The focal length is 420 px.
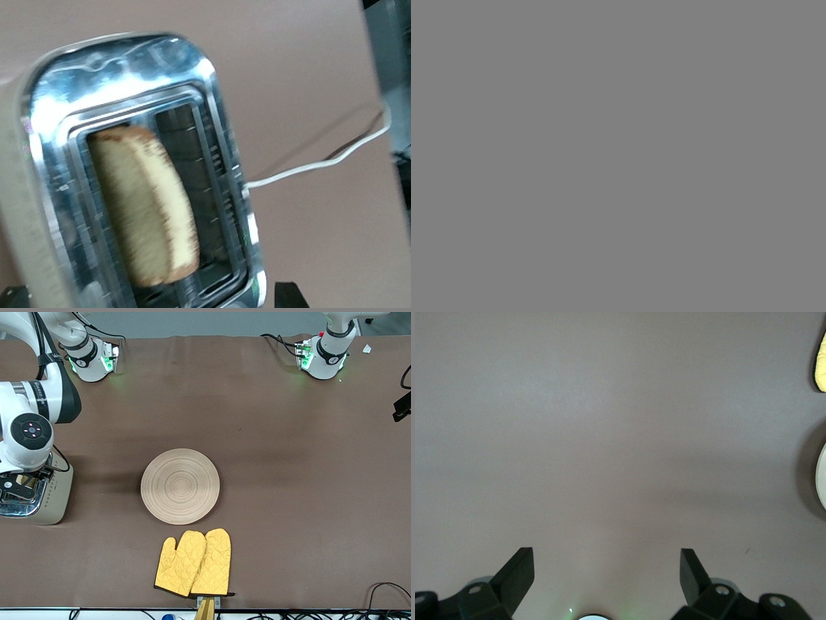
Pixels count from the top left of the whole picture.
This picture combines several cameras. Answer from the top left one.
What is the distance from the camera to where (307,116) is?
0.659m

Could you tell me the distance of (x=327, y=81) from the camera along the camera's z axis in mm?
690

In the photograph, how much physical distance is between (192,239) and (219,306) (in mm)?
88

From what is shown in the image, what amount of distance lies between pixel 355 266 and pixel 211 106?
1.764 feet

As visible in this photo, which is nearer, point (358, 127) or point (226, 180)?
point (226, 180)

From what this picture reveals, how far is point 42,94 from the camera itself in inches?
9.34

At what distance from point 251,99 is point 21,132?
395mm

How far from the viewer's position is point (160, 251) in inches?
9.96

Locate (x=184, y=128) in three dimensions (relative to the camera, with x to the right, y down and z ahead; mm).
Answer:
(-16, -19, 311)

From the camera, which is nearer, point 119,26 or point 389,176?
point 119,26

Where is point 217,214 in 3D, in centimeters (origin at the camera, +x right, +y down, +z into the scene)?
(0.9, 4.6, 32.2)

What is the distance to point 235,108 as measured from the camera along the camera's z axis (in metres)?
0.568

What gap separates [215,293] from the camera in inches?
12.30

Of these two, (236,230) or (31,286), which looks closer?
(236,230)

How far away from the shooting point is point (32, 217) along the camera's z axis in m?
0.265

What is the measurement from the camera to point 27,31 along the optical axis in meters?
0.400

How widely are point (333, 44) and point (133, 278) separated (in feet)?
1.859

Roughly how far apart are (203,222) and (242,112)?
0.909 feet

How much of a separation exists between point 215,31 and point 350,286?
481mm

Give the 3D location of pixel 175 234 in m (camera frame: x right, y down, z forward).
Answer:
(-0.018, 0.047, 0.245)

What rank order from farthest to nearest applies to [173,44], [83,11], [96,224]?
[83,11], [173,44], [96,224]

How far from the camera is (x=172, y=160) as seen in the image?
32.9 centimetres

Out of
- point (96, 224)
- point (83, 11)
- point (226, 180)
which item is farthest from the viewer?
point (83, 11)
